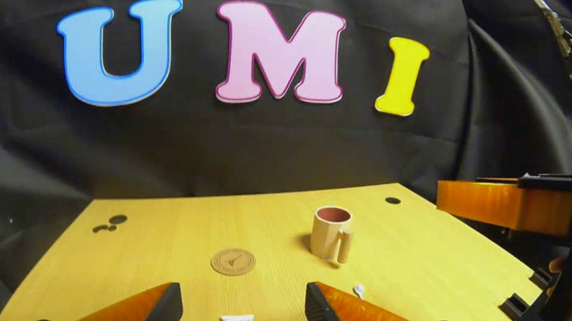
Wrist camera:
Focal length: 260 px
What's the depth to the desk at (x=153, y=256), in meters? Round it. Approximately 0.45 meters.
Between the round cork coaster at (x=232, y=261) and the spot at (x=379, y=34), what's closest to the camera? Closer: the round cork coaster at (x=232, y=261)
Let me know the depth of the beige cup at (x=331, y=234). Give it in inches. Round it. That's 20 inches.
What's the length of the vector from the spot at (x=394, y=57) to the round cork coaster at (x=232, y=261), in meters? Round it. Around 0.81 meters, point to point.
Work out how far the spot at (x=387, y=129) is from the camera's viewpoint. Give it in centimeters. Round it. It's 82 centimeters away.
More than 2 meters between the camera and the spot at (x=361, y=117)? no
